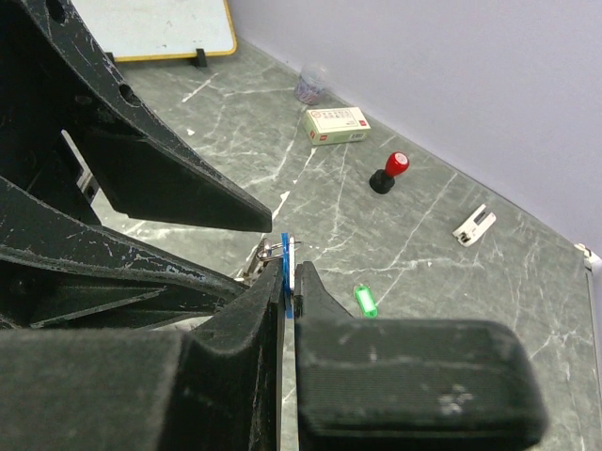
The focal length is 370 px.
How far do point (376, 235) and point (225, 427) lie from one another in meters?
0.569

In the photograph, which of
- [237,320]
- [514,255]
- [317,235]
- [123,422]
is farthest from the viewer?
[514,255]

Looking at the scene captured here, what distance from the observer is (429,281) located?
1.939ft

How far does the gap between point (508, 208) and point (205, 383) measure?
2.775 feet

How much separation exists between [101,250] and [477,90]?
703 millimetres

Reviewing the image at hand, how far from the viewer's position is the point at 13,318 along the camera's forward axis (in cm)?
12.3

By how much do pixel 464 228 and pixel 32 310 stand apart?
0.634 metres

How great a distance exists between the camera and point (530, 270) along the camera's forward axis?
69.1 centimetres

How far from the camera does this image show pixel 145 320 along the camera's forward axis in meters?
0.143

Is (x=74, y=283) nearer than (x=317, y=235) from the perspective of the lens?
Yes

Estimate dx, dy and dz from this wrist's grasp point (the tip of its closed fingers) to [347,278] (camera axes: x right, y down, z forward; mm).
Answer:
(61, 64, 390)

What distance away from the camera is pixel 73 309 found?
13.1 cm

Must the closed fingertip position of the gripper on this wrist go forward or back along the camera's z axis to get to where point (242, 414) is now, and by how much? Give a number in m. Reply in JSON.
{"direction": "back", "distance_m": 0.095}

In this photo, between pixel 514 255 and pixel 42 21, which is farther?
pixel 514 255

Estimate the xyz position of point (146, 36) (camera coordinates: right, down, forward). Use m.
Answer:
(-0.259, -0.300, 0.587)

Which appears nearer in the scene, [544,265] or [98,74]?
[98,74]

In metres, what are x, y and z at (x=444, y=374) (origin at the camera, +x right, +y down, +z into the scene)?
(0.012, 0.013, 0.032)

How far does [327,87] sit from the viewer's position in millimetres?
697

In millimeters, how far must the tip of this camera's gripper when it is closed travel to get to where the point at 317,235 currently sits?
411

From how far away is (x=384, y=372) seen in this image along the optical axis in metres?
0.032

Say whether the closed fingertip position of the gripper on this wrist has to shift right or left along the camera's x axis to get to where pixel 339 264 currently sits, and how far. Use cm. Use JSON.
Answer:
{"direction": "right", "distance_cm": 4.9}

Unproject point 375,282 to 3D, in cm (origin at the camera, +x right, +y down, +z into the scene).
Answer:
(10.1, 8.9, 55.3)

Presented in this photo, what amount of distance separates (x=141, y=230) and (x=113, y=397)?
48.0cm

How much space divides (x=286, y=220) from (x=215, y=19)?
15.52 inches

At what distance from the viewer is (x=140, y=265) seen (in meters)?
0.119

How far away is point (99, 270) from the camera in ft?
0.357

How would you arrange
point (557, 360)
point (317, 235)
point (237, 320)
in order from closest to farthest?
point (237, 320)
point (317, 235)
point (557, 360)
